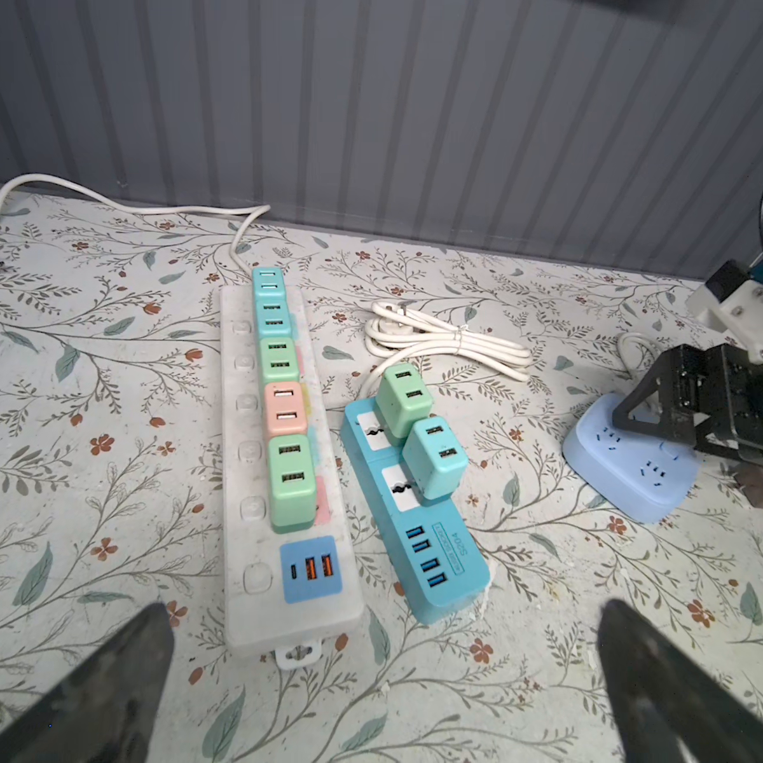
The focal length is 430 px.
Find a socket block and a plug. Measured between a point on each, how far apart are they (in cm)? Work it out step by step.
Socket block: pixel (292, 470), depth ≈ 25.1 cm
Plug: pixel (436, 459), depth ≈ 27.6 cm
Offset across the image ≈ 8.8 cm
Depth offset = 27.6 − 25.1 = 2.5 cm
Distance = √(offset across the image² + depth offset²) = √(8.8² + 2.5²) = 9.1 cm
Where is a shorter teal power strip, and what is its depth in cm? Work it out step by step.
Pixel: (436, 557)
Edge pixels: (370, 398), (458, 609)
Size in pixels = √((458 − 370)² + (609 − 398)²) = 229 px
Real size ≈ 15.9 cm
Depth = focal length × real size ÷ size in pixels = 430 × 15.9 ÷ 229 = 29.9 cm
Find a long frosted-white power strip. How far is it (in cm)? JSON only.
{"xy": [275, 626], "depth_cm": 23.8}
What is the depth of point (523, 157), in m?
0.574
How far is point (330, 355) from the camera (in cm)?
42.9
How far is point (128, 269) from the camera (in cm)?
45.3
